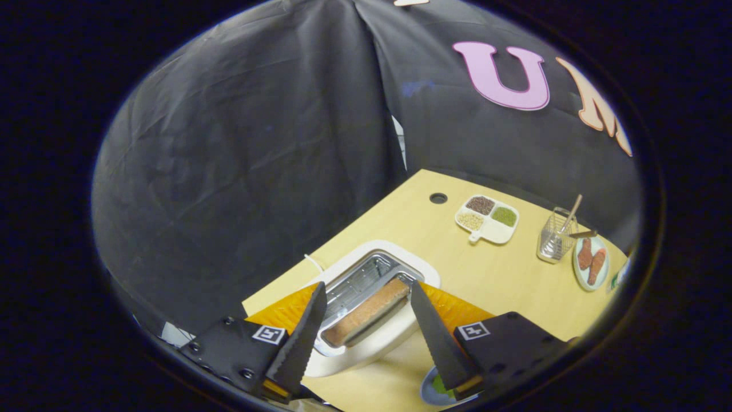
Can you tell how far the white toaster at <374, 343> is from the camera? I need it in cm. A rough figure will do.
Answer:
Maybe 12 cm.
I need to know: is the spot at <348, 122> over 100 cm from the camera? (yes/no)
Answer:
No.
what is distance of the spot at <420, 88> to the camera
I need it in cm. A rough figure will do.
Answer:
The depth is 50 cm.
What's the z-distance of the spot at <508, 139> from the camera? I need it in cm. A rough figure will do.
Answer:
It's 43 cm away.
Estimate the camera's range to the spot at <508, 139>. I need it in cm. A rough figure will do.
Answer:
Depth: 43 cm.
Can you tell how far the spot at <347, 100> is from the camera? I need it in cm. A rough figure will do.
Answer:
Around 55 cm.
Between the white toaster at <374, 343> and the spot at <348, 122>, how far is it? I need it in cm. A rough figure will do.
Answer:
I'd say 69 cm.
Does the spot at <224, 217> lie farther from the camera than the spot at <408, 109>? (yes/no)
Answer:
No.
